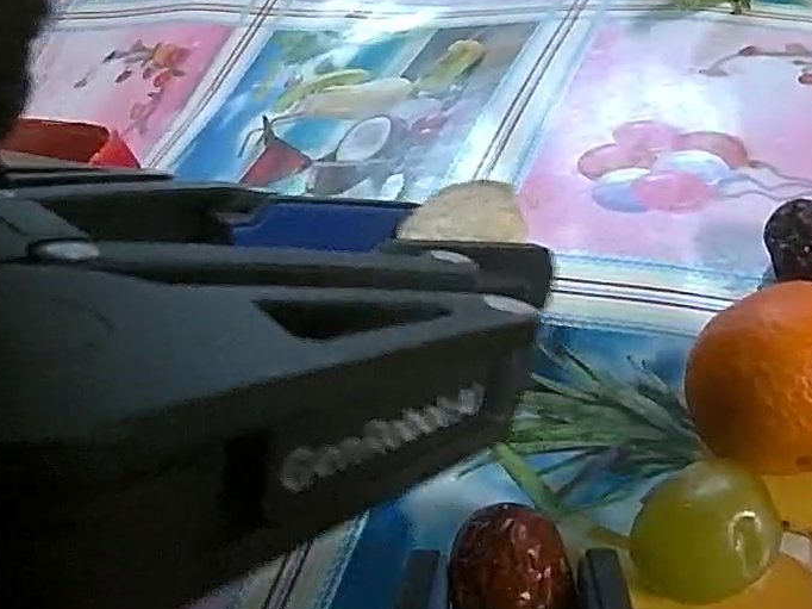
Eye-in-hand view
Which object has the smaller footprint in reality, the green grape seen at (704,539) or the orange seen at (789,377)?
the green grape
Which way does the green grape seen at (704,539) have to go in the picture to reach the orange seen at (789,377)? Up or down?
up
Right or left: which way would the orange seen at (789,377) need to move to be horizontally centred in the frame?
left
Should the green grape seen at (704,539) go left or right if it is to be horizontally centred in this photo?
left
